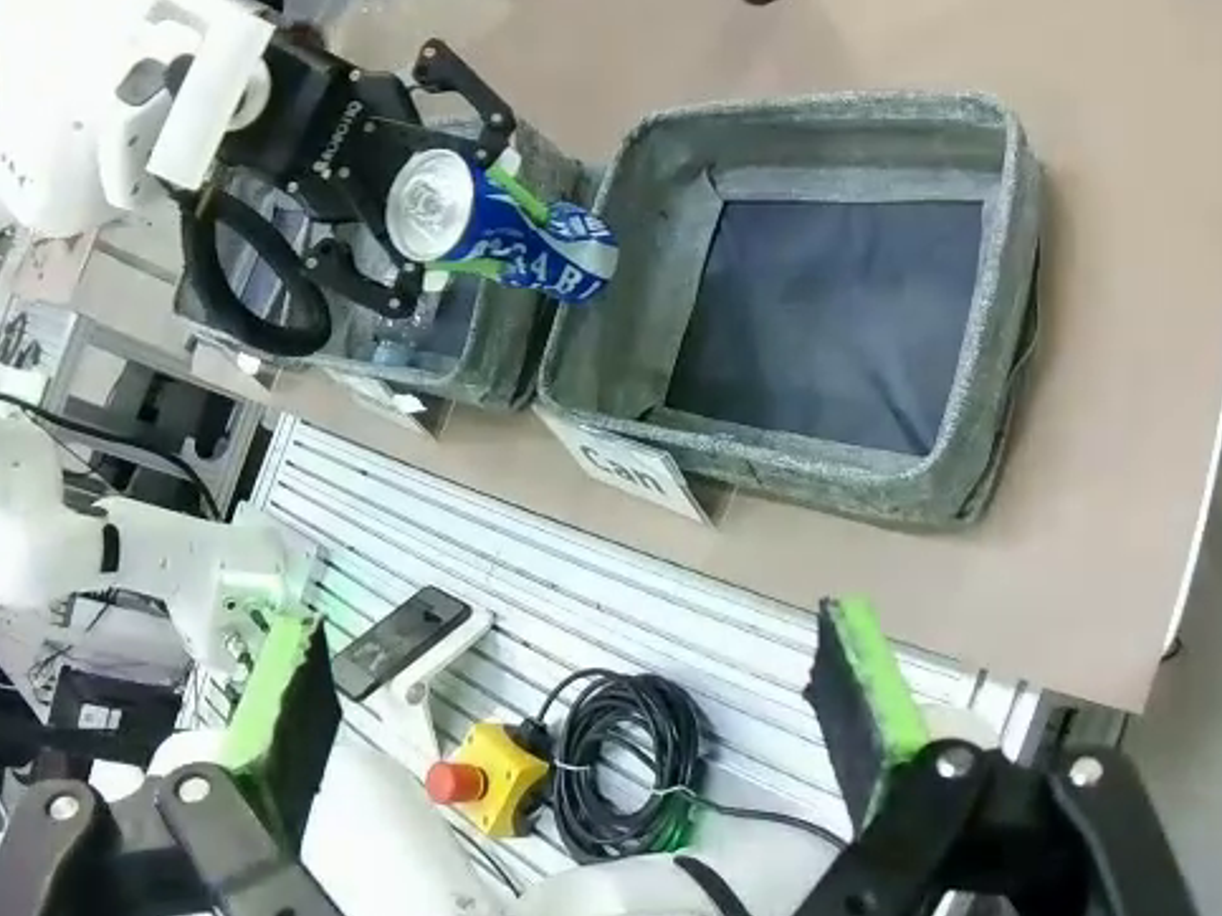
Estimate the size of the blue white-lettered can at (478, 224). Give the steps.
Physical size ≈ 12.1 cm
Edge pixels: (393, 189), (608, 278)
Size in pixels = √((608 − 393)² + (278 − 189)²) = 233 px
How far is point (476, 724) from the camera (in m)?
0.827
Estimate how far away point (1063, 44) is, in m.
0.503
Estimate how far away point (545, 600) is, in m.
0.824
